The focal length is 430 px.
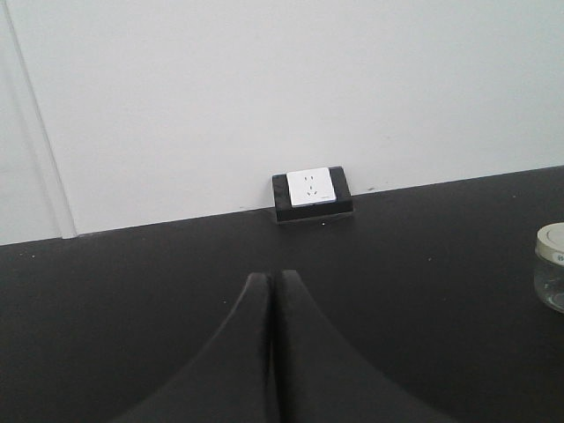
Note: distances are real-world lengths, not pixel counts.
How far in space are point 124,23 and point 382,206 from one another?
1.891ft

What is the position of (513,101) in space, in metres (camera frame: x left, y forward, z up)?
(-0.473, 0.853, 0.173)

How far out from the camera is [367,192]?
2.933 ft

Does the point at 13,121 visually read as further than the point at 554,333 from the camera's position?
Yes

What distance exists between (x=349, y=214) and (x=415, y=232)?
13.7cm

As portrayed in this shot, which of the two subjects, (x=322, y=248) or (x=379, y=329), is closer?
(x=379, y=329)

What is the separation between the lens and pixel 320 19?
0.784 metres

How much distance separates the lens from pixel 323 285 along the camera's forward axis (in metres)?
0.585

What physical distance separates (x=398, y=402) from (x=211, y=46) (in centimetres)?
79.6

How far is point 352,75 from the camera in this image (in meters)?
0.819

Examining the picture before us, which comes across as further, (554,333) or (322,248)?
(322,248)

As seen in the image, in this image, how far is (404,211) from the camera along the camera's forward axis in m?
0.778

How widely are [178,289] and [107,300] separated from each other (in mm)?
102

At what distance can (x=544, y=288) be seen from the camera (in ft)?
1.541

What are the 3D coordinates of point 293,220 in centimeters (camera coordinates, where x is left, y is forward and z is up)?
(-4.0, 80.6, -5.8)

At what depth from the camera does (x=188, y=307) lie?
0.577 m

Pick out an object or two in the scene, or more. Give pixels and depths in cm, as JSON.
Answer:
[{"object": "jar", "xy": [551, 265], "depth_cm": 45.1}]

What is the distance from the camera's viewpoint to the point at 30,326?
1.923 ft
